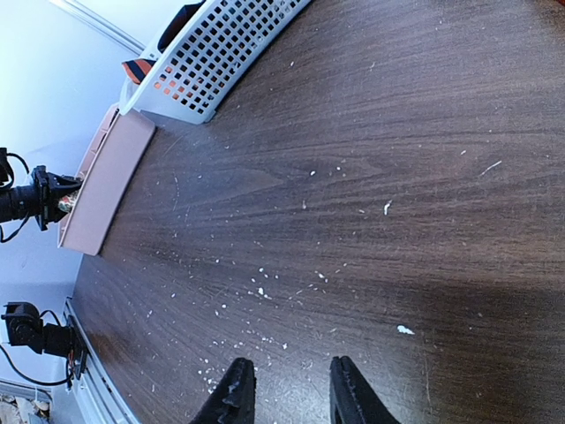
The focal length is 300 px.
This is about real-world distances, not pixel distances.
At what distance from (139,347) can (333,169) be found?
0.285 m

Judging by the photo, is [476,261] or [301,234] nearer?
[476,261]

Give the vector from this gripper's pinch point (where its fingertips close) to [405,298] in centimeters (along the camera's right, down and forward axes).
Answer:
(5.9, -1.0, 4.7)

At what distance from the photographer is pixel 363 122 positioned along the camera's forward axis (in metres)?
0.200

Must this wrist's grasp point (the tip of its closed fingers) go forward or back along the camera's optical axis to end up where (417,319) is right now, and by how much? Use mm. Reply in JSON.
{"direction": "forward", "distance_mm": 39}

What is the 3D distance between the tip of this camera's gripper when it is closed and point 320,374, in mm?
72

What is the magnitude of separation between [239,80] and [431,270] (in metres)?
0.325

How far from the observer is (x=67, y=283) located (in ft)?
2.024

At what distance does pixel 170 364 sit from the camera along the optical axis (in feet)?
0.790

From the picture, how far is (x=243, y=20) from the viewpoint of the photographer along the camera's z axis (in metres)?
0.293

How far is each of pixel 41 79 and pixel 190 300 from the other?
754mm

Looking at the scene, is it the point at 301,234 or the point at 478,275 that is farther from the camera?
the point at 301,234

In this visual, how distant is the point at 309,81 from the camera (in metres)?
0.260

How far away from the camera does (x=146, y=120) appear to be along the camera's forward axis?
496 mm

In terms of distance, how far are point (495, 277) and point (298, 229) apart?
0.128 m

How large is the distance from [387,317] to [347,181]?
3.53 inches

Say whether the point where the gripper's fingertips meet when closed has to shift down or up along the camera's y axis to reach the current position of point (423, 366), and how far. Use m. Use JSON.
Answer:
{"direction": "down", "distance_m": 0.019}

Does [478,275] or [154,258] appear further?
[154,258]

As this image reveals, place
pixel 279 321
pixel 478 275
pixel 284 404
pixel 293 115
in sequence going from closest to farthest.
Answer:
pixel 478 275
pixel 284 404
pixel 279 321
pixel 293 115

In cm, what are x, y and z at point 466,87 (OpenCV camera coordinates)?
(11.3, -7.7, 15.4)

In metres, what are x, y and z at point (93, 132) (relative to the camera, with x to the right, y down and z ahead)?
(-0.518, -0.209, 0.670)

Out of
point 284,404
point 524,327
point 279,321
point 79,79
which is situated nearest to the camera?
point 524,327

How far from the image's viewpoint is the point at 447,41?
175mm

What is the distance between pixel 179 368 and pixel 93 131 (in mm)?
705

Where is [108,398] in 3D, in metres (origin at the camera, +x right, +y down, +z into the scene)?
(-0.246, 0.259, 0.305)

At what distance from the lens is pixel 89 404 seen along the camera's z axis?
0.336 m

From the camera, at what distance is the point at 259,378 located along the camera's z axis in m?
0.176
